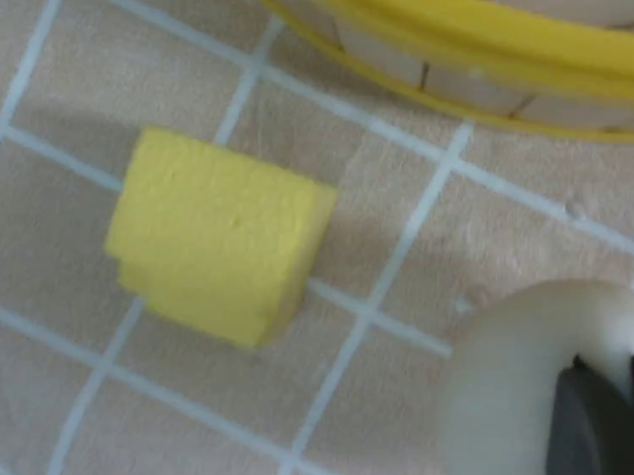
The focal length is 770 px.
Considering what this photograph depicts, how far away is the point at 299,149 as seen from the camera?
18.2 centimetres

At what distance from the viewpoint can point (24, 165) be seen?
19.1 centimetres

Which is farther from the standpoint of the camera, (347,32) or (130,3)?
(130,3)

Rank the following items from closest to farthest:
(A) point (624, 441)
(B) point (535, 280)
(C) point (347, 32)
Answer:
(A) point (624, 441) < (C) point (347, 32) < (B) point (535, 280)

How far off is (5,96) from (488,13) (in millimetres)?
129

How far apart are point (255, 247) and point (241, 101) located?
0.05 meters

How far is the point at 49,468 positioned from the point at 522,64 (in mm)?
151

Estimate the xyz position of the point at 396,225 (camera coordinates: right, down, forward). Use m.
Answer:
(0.019, -0.003, 0.182)

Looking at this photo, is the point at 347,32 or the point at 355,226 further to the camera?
the point at 355,226

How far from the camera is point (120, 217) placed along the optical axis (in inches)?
5.88

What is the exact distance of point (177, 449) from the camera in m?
0.19

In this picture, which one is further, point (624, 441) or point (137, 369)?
point (137, 369)

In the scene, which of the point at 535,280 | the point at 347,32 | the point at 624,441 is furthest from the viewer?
the point at 535,280

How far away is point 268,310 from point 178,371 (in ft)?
0.17

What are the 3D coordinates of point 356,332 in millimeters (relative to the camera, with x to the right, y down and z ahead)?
(10, 23, 185)

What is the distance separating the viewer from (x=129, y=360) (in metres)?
0.19

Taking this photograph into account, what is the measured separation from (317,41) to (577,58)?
6.4cm

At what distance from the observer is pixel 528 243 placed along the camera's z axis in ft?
0.59

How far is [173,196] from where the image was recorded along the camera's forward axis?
149 mm

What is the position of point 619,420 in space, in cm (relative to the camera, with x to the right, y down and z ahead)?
(3.7, 2.2, 9.4)

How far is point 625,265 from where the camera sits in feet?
0.58

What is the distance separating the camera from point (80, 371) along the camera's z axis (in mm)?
192

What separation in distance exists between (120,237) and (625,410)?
0.315ft
